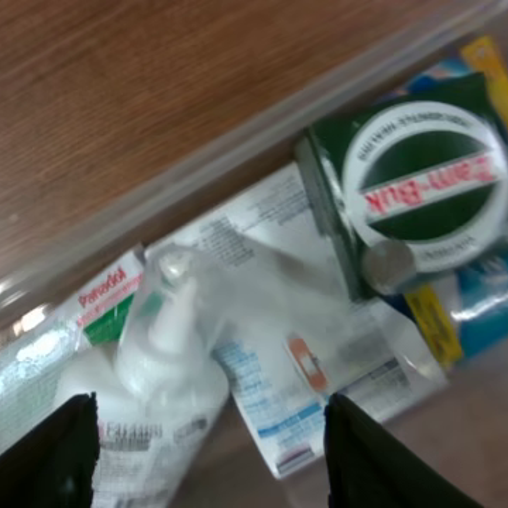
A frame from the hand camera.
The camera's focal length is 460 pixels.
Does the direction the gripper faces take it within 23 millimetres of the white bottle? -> No
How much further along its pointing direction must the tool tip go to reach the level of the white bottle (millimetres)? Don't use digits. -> Fifty-three millimetres
